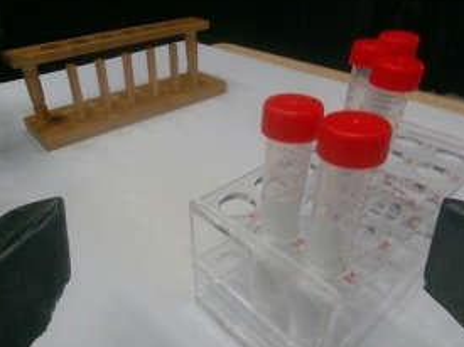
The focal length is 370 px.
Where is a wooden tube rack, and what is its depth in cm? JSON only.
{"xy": [66, 125], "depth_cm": 38.1}
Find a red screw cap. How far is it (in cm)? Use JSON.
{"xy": [397, 73], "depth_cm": 15.7}
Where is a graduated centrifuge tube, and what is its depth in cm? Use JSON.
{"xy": [355, 130], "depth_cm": 10.6}
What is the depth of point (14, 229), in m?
0.070
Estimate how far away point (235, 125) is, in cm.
40.6
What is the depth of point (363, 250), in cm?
14.7
